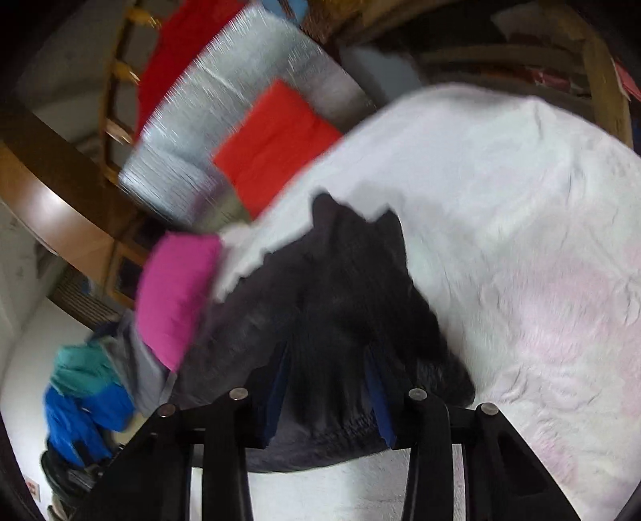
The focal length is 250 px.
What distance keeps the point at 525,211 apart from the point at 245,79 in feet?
3.134

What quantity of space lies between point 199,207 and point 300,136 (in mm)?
590

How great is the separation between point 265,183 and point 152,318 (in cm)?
53.0

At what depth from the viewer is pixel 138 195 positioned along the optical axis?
84.1 centimetres

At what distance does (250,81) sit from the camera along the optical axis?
25.45 inches

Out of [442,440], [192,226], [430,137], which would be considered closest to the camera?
[442,440]

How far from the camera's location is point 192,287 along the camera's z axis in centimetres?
54.0

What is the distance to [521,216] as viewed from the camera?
141 millimetres

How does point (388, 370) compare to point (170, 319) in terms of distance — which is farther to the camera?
point (170, 319)

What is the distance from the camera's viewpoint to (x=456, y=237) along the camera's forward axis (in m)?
0.184

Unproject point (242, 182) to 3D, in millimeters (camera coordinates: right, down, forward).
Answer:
(-287, -345, 776)

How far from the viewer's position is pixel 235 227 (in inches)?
28.51

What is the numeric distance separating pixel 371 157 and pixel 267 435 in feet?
1.358

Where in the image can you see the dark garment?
[341,305]

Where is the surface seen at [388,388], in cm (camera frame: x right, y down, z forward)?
(2.2, 3.8, 8.0)

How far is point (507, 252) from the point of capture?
0.140 metres

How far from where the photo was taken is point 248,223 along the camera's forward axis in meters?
0.770

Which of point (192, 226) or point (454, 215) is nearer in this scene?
point (454, 215)
